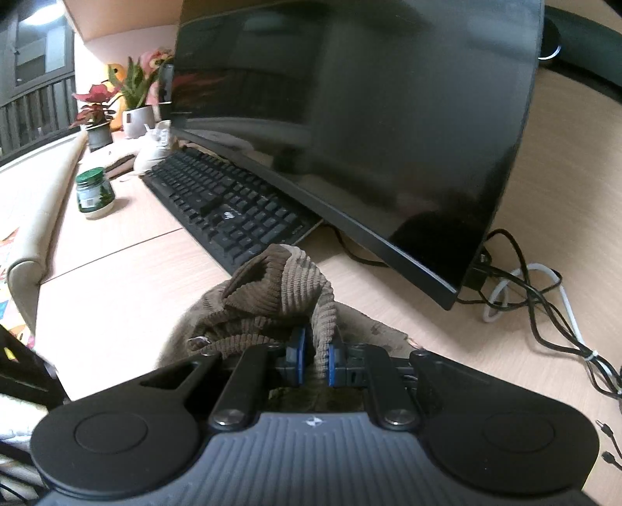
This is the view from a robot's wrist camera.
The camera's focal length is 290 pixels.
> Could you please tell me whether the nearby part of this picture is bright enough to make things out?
Yes, the nearby area is well lit and its contents are easy to make out.
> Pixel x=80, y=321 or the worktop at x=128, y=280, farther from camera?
the worktop at x=128, y=280
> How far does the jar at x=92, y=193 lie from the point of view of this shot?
417 millimeters
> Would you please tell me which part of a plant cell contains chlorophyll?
Chlorophyll is found in the chloroplasts.
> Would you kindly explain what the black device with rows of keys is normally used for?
It is a keyboard, normally used for typing text and commands into a computer.
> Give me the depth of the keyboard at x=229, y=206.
391 millimeters
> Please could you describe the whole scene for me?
A gripper is holding a ribbed, grey-brown piece of fabric over a light wood-coloured desk. A dark screen and a black keyboard are behind it, with tangled cables on the right. Potted plants and a small jar with a green lid are further back on the left.
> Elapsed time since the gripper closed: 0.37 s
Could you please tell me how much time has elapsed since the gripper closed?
The elapsed time since the gripper closed is 0.37 s.
